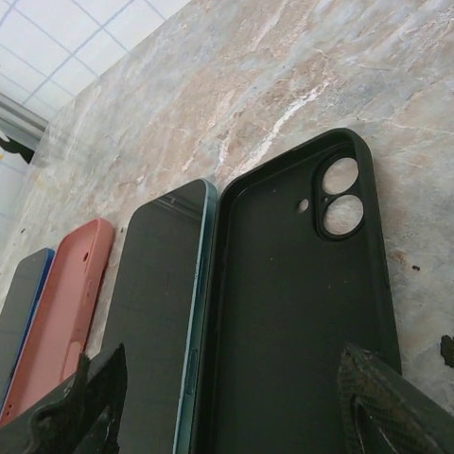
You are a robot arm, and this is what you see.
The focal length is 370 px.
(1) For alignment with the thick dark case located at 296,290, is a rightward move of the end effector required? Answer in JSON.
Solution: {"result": true}
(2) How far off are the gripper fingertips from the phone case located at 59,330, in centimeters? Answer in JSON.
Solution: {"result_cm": 19.1}
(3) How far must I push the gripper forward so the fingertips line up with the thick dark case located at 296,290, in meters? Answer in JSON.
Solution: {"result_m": 0.042}
